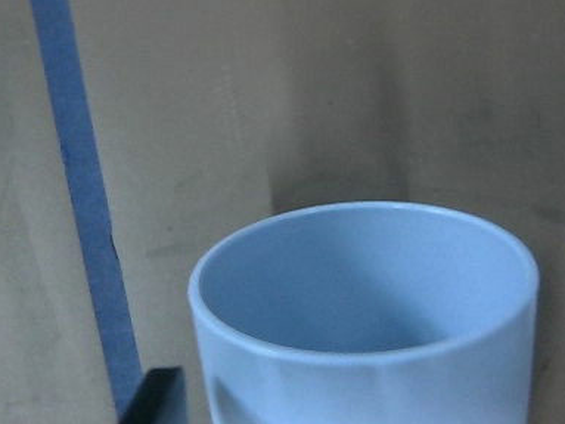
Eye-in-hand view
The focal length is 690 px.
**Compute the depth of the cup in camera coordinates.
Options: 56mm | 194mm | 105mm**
194mm

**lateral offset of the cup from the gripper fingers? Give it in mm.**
left by 6mm

